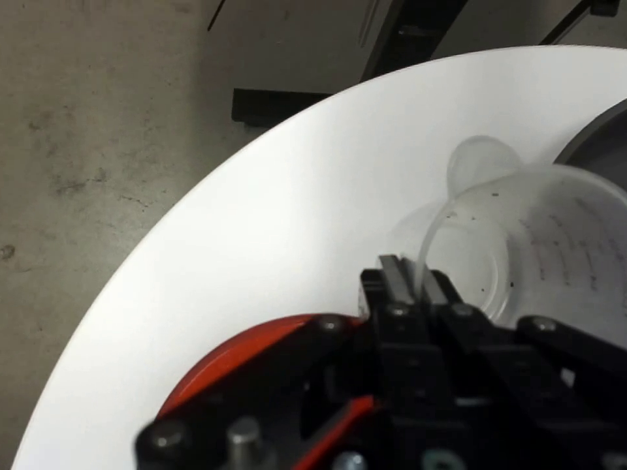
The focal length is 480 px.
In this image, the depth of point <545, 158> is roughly 15.2 in.
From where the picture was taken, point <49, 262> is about 43.2 in away.
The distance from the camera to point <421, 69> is 15.3 in.
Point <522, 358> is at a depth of 4.0 in.
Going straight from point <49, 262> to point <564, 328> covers 46.6 in.
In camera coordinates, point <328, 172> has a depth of 14.8 in.
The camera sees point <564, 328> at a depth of 4.7 in.
